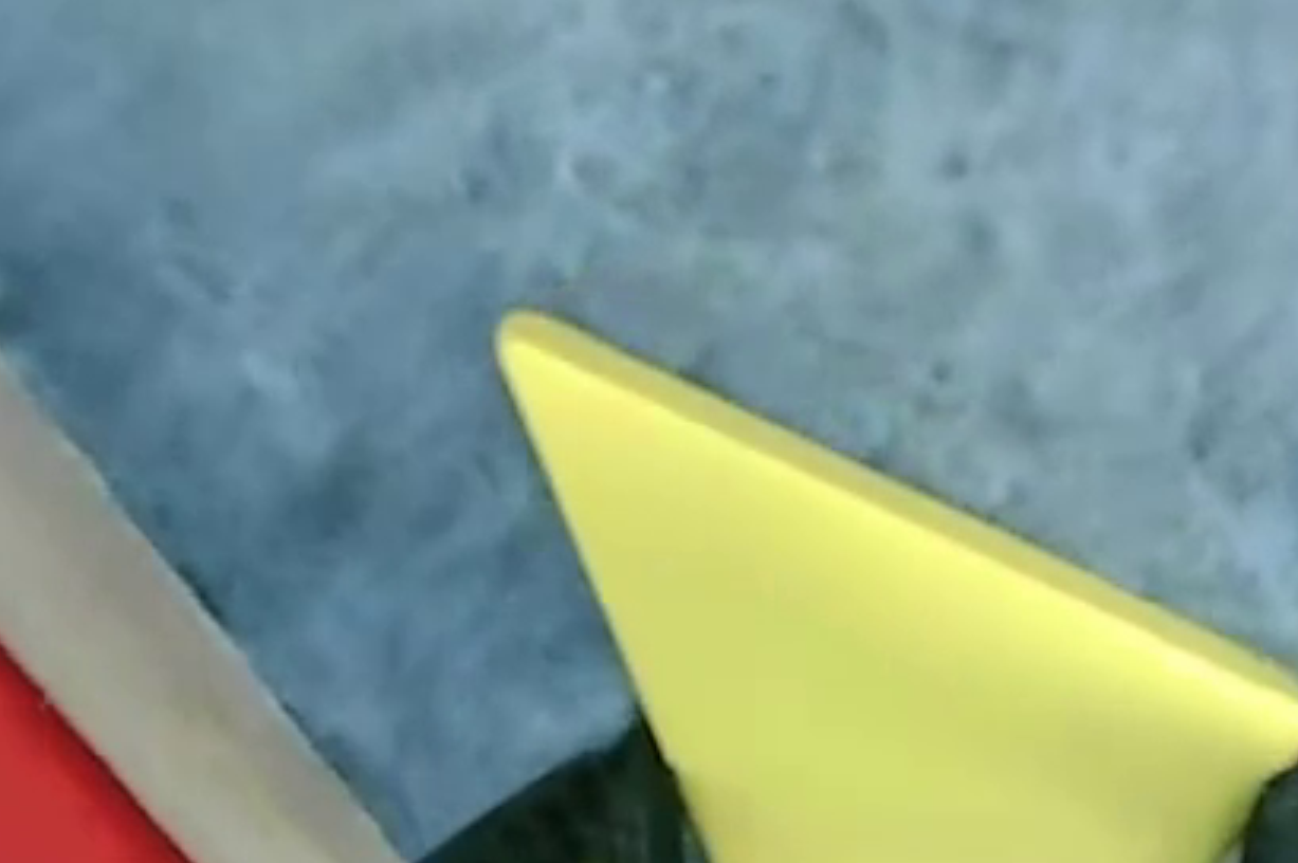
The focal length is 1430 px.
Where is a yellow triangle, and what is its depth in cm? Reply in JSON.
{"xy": [969, 769], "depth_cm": 11.1}
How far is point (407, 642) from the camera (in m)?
0.117
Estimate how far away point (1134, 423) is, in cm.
10.8
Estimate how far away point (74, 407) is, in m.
0.110
